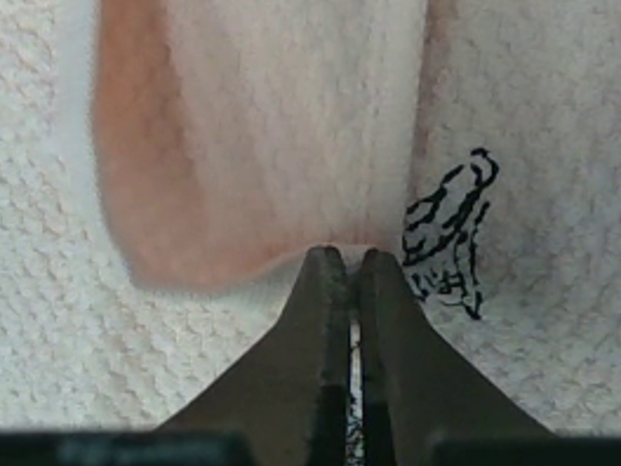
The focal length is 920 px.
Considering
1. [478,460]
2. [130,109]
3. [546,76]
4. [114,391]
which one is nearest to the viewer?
[478,460]

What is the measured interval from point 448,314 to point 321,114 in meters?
0.038

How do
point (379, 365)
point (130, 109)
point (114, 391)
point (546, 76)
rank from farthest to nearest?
point (114, 391) > point (130, 109) > point (546, 76) > point (379, 365)

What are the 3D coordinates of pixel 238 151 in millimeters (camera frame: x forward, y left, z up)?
(157, 12, 14)

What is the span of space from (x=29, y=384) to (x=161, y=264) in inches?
1.80

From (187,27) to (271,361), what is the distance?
0.074m

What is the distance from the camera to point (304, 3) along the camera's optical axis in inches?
5.63

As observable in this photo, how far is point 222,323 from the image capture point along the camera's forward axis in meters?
0.169

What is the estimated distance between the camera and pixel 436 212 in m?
0.146

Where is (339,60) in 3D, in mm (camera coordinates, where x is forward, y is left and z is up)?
(143, -5, 27)

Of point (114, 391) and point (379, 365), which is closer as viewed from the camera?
point (379, 365)

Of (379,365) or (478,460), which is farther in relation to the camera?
(379,365)

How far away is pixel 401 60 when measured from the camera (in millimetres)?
139

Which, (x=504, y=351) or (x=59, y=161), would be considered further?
(x=59, y=161)

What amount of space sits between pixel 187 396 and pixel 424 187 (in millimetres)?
64

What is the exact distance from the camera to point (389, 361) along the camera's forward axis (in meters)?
0.099

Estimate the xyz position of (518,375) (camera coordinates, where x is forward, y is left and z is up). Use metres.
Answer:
(0.149, -0.034, -0.023)

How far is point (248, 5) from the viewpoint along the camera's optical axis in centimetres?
14.8

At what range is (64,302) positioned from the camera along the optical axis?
0.183m

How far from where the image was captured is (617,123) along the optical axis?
0.434 ft

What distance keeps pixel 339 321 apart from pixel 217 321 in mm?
59

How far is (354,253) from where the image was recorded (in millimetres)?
151

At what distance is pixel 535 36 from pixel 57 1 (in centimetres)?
8.0
